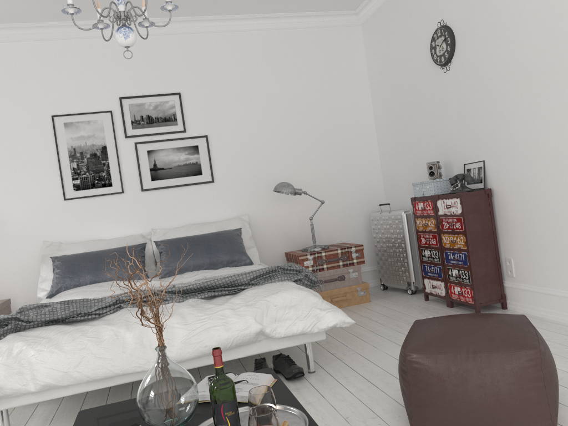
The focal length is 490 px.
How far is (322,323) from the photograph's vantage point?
9.05 feet

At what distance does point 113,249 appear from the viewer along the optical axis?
4342mm

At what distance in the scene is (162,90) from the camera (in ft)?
16.2

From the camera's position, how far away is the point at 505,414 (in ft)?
6.02

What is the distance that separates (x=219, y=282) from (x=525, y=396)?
188cm

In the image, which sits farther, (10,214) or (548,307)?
(10,214)

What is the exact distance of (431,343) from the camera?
2.01 metres

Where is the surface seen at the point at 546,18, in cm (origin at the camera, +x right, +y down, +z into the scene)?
(163, -121, 307)

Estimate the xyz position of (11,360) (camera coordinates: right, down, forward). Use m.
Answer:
(-1.37, 0.74, 2.46)

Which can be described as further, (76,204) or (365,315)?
(76,204)

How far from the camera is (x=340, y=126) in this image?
5402 millimetres

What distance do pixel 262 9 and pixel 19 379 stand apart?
4.02 meters

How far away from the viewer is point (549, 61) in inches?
121

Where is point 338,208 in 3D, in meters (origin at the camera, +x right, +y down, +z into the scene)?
(0.59, -0.05, 5.37)

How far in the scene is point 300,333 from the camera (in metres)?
2.73

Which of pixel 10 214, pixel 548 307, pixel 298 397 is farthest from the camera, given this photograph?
pixel 10 214

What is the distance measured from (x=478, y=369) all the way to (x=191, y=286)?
1.84 metres

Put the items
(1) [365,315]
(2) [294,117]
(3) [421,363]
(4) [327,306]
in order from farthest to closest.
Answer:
(2) [294,117] → (1) [365,315] → (4) [327,306] → (3) [421,363]

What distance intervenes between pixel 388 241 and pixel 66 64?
3561 millimetres

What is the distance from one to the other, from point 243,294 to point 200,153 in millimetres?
2390

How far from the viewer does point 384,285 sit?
513 cm

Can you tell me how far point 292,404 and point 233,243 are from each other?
2.77 meters

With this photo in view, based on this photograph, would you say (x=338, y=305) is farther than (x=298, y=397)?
Yes
